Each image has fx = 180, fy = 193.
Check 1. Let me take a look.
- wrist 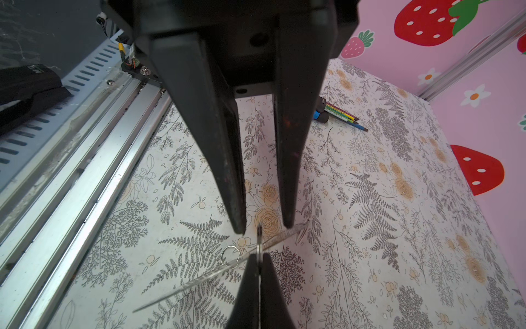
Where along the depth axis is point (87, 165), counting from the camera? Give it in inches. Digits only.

9

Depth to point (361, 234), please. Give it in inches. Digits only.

12

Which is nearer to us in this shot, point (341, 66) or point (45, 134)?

point (45, 134)

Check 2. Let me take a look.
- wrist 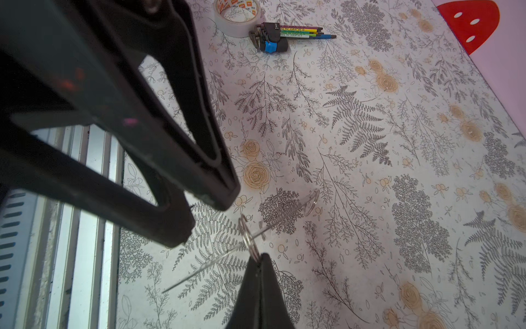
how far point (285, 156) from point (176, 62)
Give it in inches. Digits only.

9

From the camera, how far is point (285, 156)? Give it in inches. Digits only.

11

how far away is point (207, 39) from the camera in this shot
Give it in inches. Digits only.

14

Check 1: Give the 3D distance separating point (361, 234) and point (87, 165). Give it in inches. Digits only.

15

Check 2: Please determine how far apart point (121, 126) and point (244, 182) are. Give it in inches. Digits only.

9

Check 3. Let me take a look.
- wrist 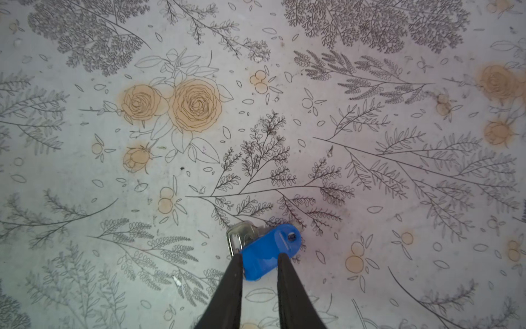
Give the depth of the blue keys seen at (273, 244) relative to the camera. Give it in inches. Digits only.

5

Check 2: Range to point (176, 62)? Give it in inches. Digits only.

3

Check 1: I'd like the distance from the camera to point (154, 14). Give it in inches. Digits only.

2

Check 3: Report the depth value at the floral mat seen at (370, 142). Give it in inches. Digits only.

5

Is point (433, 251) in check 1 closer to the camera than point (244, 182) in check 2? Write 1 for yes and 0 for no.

0

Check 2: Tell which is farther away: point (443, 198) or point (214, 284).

point (443, 198)

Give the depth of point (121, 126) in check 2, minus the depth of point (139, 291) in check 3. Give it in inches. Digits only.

-3

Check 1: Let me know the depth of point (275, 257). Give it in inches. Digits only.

9

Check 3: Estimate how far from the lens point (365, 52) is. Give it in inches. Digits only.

6

